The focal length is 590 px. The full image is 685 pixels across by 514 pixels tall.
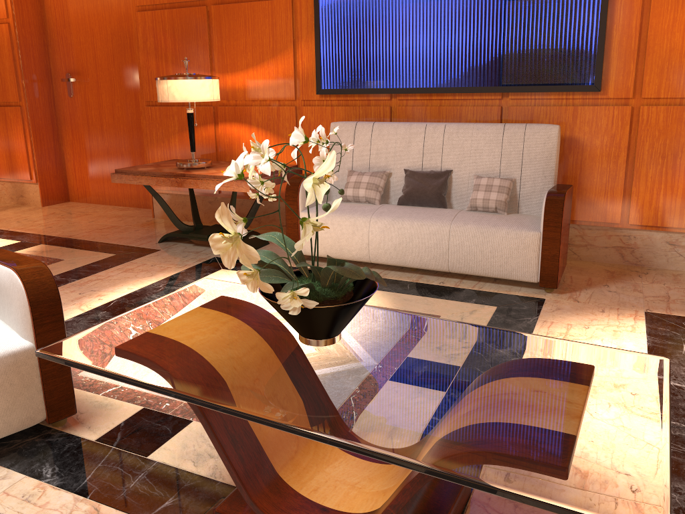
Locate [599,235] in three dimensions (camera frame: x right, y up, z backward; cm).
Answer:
(173, -2, -398)

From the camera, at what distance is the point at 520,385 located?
4.64 feet

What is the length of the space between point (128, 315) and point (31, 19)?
5.34 metres

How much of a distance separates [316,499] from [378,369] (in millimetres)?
431

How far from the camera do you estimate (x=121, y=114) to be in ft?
19.5

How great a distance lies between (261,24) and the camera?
4.65 m

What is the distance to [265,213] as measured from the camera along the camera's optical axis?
5.09m

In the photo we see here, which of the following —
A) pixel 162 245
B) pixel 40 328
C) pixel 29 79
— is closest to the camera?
pixel 40 328

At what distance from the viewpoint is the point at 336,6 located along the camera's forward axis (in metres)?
4.30

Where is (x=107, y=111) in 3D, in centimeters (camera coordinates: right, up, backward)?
(-239, 124, -602)

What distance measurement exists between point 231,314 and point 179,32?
150 inches

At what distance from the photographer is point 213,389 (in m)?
1.42

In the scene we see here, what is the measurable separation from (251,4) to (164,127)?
138 centimetres

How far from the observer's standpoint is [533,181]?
3.73 m

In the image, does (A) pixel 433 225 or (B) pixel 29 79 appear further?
(B) pixel 29 79

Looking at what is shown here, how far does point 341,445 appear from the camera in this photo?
1201mm

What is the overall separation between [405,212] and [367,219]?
246mm

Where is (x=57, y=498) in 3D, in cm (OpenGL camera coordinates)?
(-86, -80, -178)

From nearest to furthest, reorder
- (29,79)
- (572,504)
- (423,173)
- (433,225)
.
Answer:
(572,504), (433,225), (423,173), (29,79)

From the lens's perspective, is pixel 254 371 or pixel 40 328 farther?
pixel 40 328

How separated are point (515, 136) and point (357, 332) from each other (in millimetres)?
2462

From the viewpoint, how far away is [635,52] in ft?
11.9

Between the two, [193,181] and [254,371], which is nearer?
[254,371]
